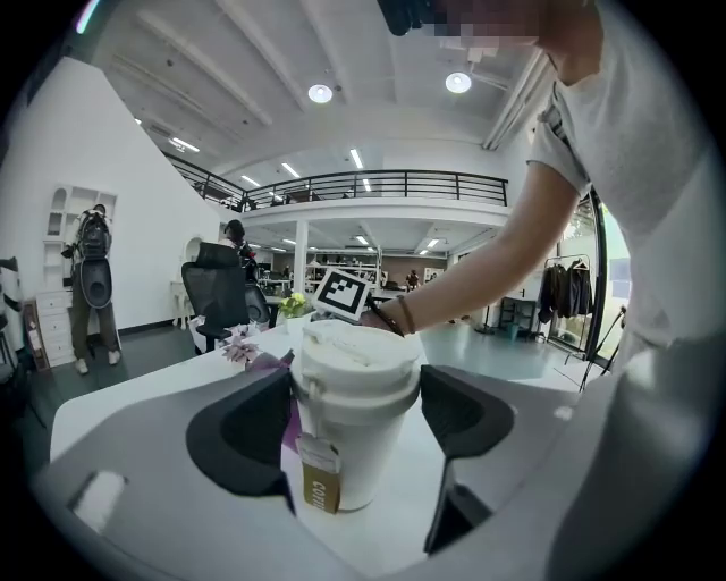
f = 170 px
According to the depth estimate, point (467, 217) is 337cm from the camera.
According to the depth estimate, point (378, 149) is 504cm from the camera.
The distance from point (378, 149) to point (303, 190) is 305cm.
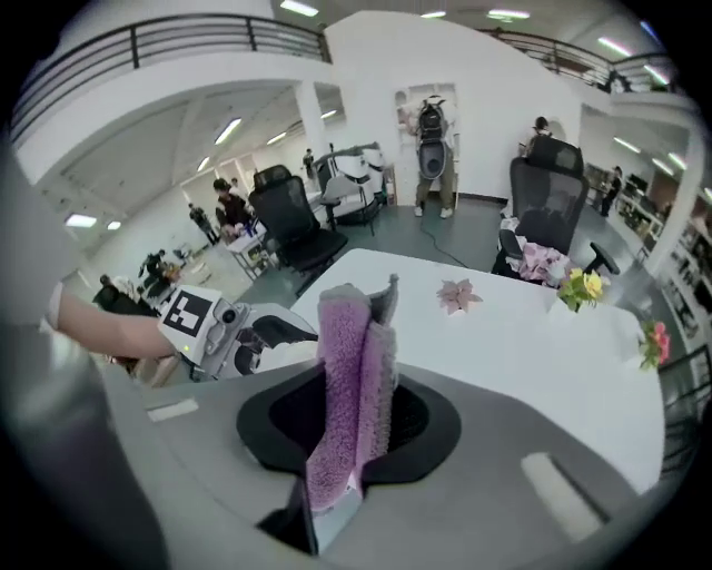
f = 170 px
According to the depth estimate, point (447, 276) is 46cm from the camera.
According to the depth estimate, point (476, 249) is 162cm from the camera.
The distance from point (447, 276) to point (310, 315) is 42cm.
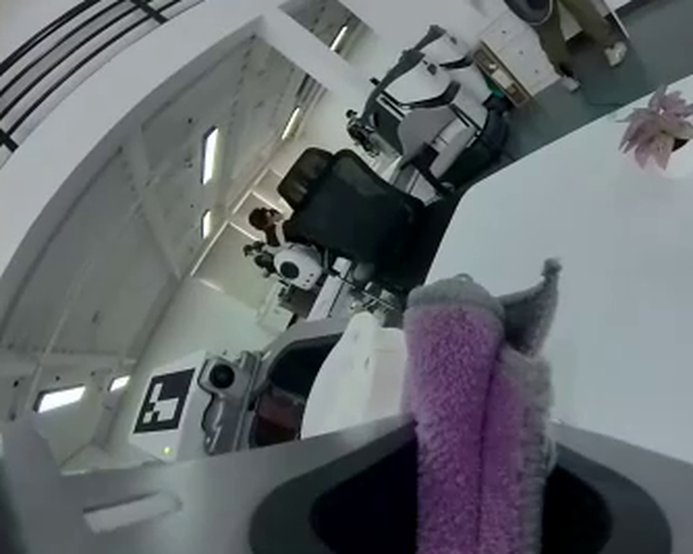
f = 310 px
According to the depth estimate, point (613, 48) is 129cm from the camera.
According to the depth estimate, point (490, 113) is 226cm from the camera.
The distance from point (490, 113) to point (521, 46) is 63cm.
